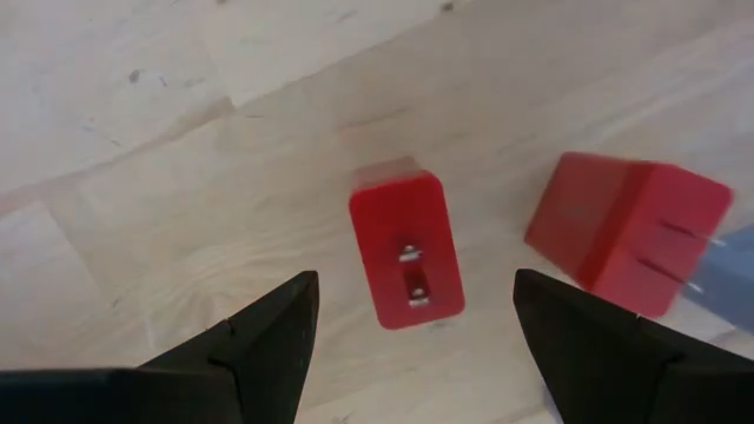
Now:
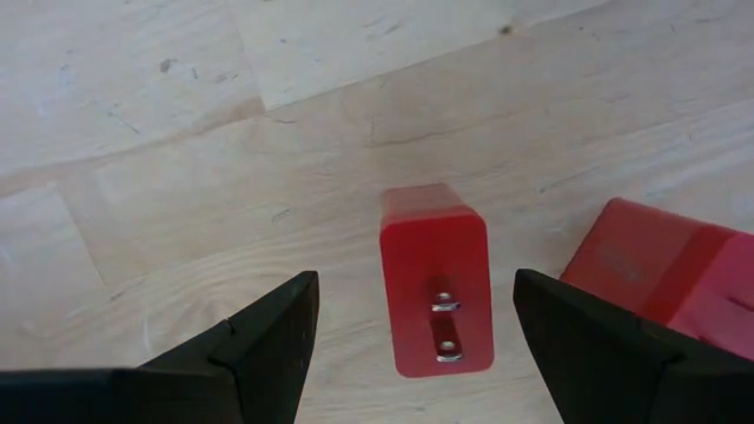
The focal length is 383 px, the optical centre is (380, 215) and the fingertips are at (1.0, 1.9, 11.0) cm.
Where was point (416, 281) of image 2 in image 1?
[385, 240]
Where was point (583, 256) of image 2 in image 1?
[543, 209]
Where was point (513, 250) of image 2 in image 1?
[481, 212]
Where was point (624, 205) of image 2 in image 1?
[574, 157]
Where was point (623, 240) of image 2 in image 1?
[574, 189]
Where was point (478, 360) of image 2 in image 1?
[450, 305]
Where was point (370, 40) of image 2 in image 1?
[324, 31]
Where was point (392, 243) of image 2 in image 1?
[360, 209]
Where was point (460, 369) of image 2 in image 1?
[435, 315]
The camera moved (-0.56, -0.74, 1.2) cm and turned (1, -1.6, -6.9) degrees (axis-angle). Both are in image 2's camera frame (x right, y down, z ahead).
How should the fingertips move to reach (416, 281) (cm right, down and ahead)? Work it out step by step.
Match in image 1: (385, 240)
Lens distortion: small
With the camera's turn undone = (385, 240) rotated by (-1, 1.6, 6.9) degrees = (392, 248)
Parallax in y = 248 - 281 = -33 px
Pixels from centre = 248 - 215 = 33 px
Depth = (focal length * move down - pixels from centre * move ahead) / parallax = (383 * (-0.74) - 33 * 1.2) / (-33) = (-283.42 - 39.6) / (-33) = -323.02 / (-33) = 9.8 cm
Right of the camera = (x - centre x) * depth / focal length = (416 - 380) * 9.8 / 383 = 0.9 cm
Down from the camera = (y - centre y) * depth / focal length = (281 - 215) * 9.8 / 383 = 1.7 cm
Offset = (right, down, depth) - fingertips = (0.9, 1.7, 9.8) - (1.0, 1.9, 11.0) = (-0.1, -0.2, -1.2) cm
Between the fingers? yes
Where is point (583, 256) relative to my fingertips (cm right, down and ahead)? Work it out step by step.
Match in image 1: (543, 209)
Lens distortion: small
With the camera's turn undone = (543, 209) rotated by (-1, 1.6, 6.9) degrees = (555, 236)
Parallax in x = 555 - 583 = -28 px
Pixels from centre = 555 - 380 = 175 px
Depth = (focal length * move right - pixels from centre * move ahead) / parallax = (383 * (-0.56) - 175 * 1.2) / (-28) = (-214.48 - 210) / (-28) = -424.48 / (-28) = 15.2 cm
Right of the camera = (x - centre x) * depth / focal length = (583 - 380) * 15.2 / 383 = 8.1 cm
Down from the camera = (y - centre y) * depth / focal length = (256 - 215) * 15.2 / 383 = 1.6 cm
Offset = (right, down, depth) - fingertips = (8.1, 1.6, 15.2) - (1.0, 1.9, 11.0) = (7.1, -0.3, 4.2) cm
Between the fingers? no
